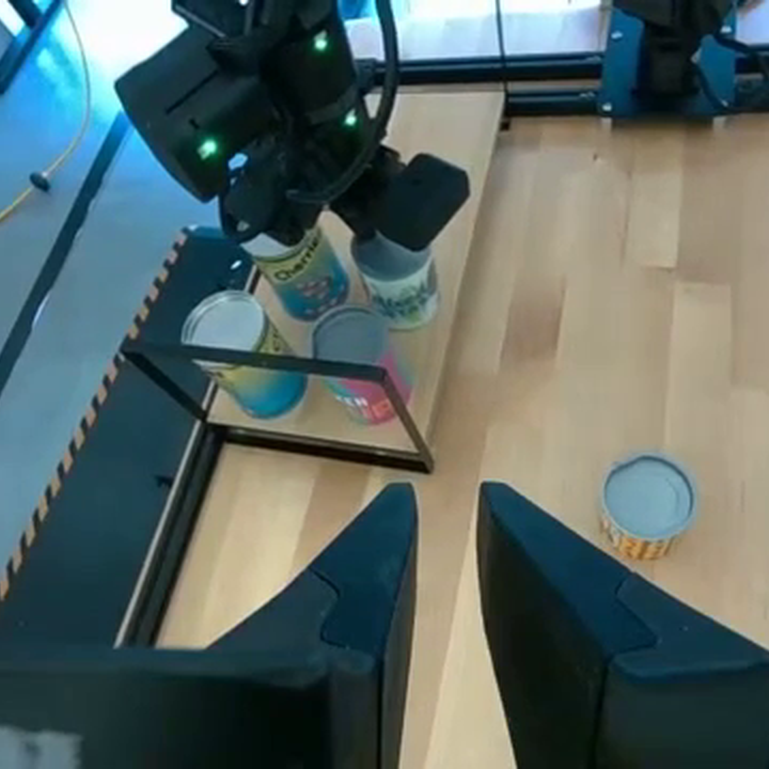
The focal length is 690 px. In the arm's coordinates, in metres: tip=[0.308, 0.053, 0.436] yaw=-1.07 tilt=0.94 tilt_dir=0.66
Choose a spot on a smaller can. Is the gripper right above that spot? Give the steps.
Smaller can: pixel (650, 488)
Spot straight below the gripper: (528, 759)
Offset right in the picture ≈ 0.106 m
Offset up in the picture ≈ 0.164 m
Picture right, in the arm's axes = (cos(yaw), sin(yaw)) = (cos(-1.07), sin(-1.07)) = (0.480, -0.877)
Picture up, in the arm's axes = (-sin(yaw), cos(yaw)) = (0.877, 0.480)
Move = offset right × picture right + offset up × picture up = 0.106 × (0.480, -0.877) + 0.164 × (0.877, 0.480) = (0.195, -0.014) m
New position = tip + move = (0.308, 0.053) + (0.195, -0.014) = (0.503, 0.039) m
Length of the move = √(0.195² + (-0.014)²) = 0.196 m
Lined up (within 0.02 m)? 0.196 ≥ 0.02, so no
